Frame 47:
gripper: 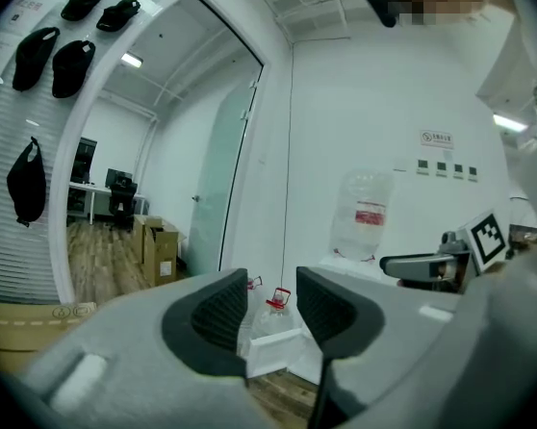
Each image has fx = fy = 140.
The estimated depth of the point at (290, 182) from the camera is 106 cm.
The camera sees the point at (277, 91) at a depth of 110 cm.
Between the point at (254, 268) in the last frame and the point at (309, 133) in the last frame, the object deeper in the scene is the point at (254, 268) in the last frame.
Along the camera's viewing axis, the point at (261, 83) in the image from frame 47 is 94 cm out.
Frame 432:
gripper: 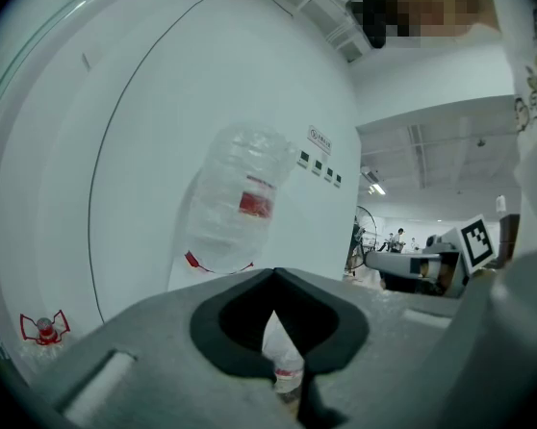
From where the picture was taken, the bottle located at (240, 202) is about 37 cm away.
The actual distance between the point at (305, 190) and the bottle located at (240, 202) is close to 58 cm.
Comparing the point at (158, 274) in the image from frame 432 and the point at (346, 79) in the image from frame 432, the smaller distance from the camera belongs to the point at (158, 274) in the image from frame 432.
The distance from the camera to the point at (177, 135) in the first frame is 228 cm.
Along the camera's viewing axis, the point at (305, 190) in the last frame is 85 cm out.
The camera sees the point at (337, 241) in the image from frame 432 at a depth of 112 cm.
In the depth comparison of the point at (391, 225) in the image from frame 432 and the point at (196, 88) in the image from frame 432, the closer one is the point at (196, 88) in the image from frame 432.
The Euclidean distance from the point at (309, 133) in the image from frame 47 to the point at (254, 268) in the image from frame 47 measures 116 cm.
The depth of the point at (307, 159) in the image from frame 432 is 84 cm.
